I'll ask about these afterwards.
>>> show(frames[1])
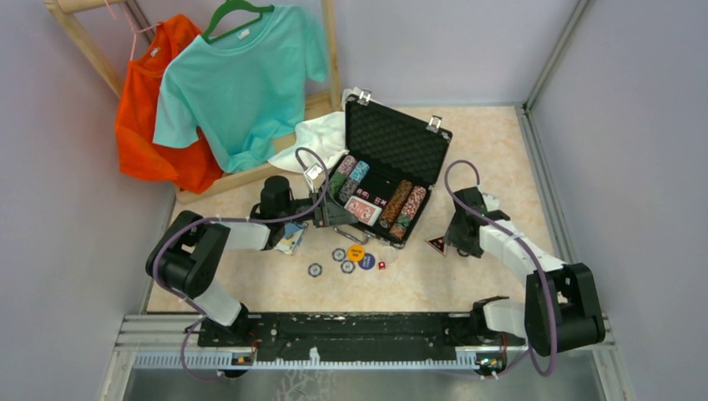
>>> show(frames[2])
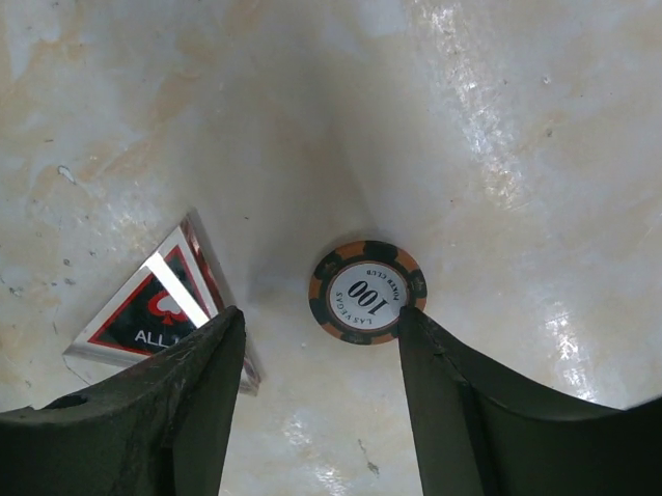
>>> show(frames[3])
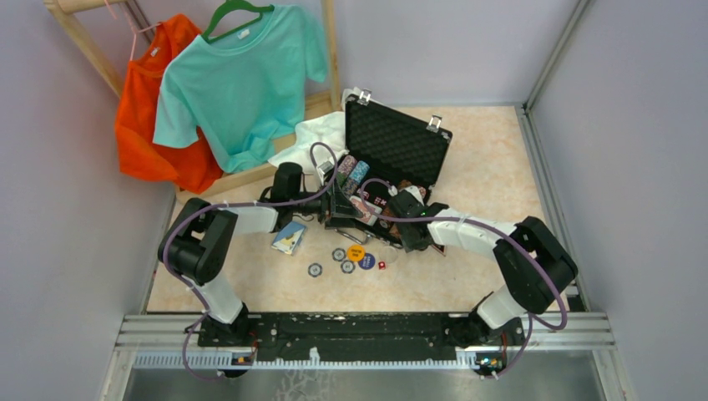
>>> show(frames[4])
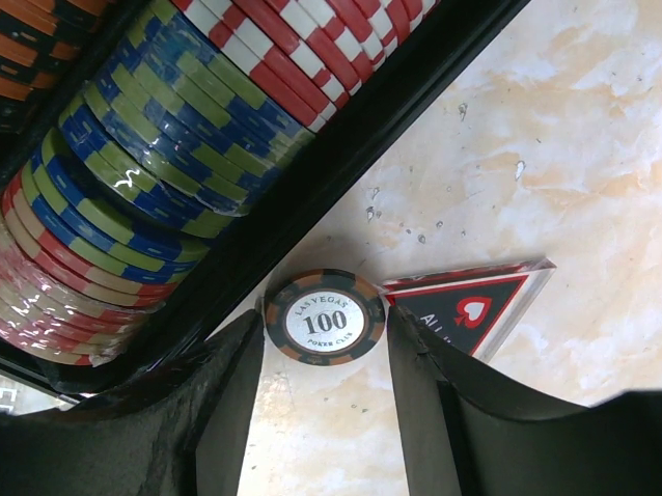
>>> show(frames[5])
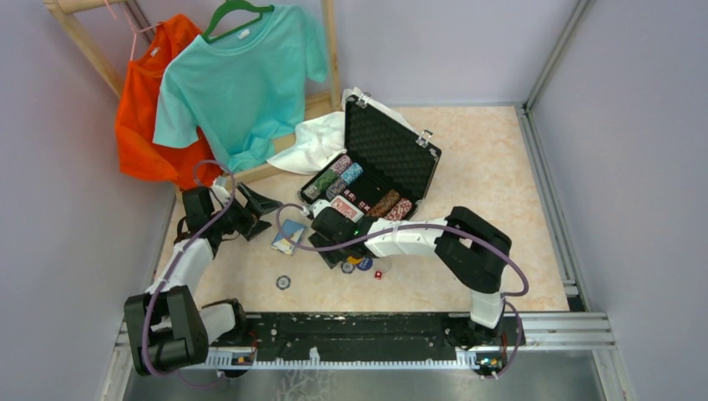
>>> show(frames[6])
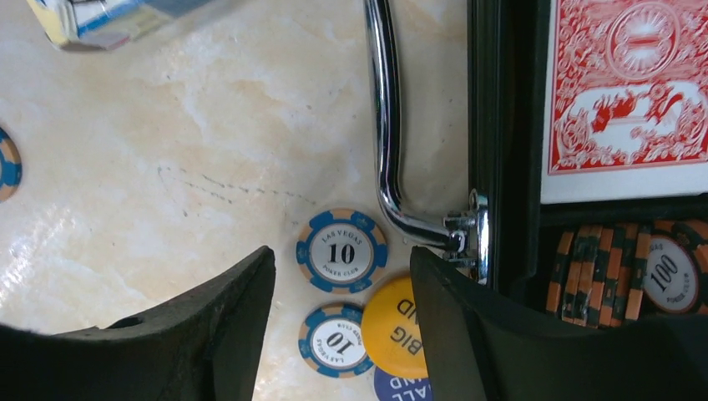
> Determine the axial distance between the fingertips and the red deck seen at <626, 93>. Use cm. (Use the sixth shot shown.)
That'd be 1.7 cm.
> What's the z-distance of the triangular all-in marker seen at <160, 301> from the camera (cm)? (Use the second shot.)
It's 15.5 cm away.
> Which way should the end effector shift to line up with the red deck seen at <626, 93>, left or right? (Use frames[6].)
It's right for the red deck seen at <626, 93>.
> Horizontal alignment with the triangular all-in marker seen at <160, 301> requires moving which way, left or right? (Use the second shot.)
Left, as far as I can tell.
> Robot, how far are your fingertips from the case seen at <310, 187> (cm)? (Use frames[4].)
The fingertips are 5.9 cm from the case seen at <310, 187>.
